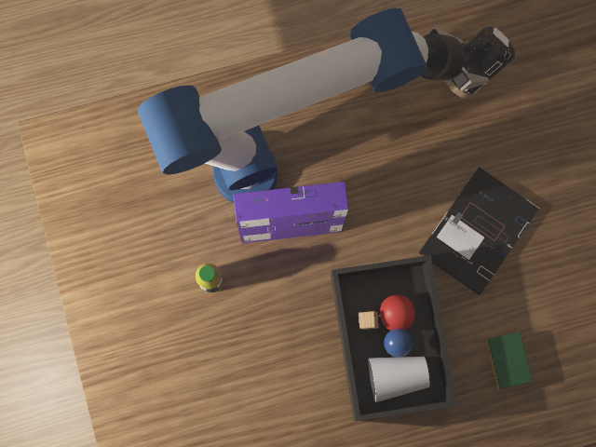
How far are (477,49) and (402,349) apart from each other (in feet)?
1.968

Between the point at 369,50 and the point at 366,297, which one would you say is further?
the point at 366,297

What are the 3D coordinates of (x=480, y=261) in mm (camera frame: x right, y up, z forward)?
(375, -78, 2198)

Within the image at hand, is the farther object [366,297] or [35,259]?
[35,259]

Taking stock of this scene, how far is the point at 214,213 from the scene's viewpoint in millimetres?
2219

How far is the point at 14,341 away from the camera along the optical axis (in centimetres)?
294.4

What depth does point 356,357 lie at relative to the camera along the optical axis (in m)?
2.171

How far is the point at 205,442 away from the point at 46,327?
969 millimetres

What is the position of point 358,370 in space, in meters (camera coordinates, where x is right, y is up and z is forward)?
(0.122, -0.298, 2.167)

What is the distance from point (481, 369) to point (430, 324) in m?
0.137

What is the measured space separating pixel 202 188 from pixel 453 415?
0.693 metres

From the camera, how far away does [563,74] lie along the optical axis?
7.477 feet

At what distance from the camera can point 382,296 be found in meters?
2.192

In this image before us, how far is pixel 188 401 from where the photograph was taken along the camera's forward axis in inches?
84.85

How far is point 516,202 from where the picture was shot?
2219 mm

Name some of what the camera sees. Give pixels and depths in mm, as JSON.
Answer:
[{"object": "jar", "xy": [484, 57], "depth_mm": 2059}, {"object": "cup", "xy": [397, 376], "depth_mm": 2084}]

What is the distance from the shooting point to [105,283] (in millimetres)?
2192

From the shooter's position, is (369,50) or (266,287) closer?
(369,50)
